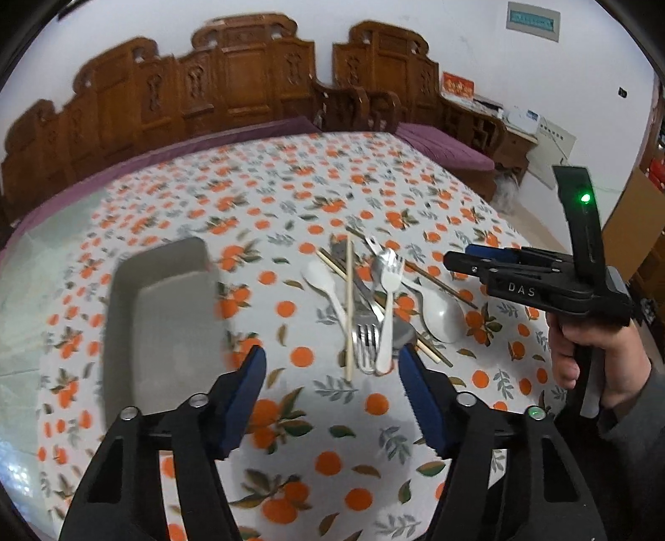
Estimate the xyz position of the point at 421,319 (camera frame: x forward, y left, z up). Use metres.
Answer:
(0.268, -0.098, -0.053)

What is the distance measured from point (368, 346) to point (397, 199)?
29.5 centimetres

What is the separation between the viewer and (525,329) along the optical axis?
0.862 feet

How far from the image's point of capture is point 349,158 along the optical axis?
1.799 ft

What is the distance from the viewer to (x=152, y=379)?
19.0 cm

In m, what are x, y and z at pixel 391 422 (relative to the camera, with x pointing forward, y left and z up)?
(0.190, -0.051, -0.130)

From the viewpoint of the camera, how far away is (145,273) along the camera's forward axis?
0.25 meters

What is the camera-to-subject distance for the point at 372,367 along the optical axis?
8.83 inches

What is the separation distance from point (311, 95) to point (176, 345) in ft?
4.29

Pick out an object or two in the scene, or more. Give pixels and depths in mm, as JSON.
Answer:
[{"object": "shiny steel fork", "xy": [366, 342], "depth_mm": 234}, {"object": "white plastic fork", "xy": [388, 308], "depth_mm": 262}, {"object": "cloth", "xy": [316, 418], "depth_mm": 190}, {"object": "small white spoon", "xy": [323, 284], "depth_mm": 282}]

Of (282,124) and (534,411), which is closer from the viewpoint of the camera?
(534,411)

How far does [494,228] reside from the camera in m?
0.41

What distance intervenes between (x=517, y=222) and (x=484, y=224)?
143.0 cm

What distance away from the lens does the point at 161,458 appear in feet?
0.46

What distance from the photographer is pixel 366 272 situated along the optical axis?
1.016ft

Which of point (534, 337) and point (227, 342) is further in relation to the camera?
point (534, 337)

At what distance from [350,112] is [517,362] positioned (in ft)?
2.91
